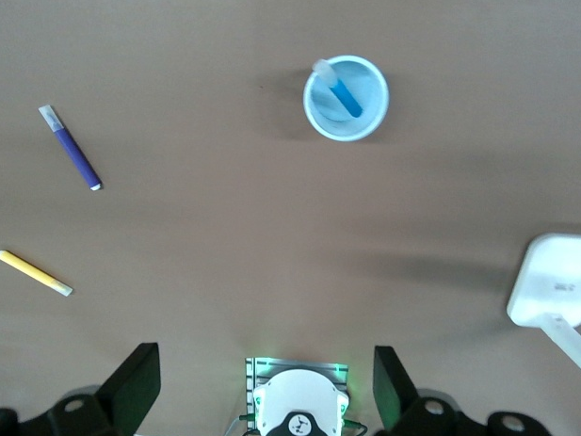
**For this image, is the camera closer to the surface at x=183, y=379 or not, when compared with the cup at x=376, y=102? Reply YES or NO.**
NO

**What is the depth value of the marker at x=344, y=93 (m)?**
About 0.425 m from the camera.

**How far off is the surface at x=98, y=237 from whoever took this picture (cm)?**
60.9 cm, roughly.

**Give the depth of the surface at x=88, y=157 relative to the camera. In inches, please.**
That's 21.7 in.

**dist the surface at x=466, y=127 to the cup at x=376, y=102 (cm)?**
Somewhere around 15.4 cm.

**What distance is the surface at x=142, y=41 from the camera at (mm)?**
About 478 mm from the camera.

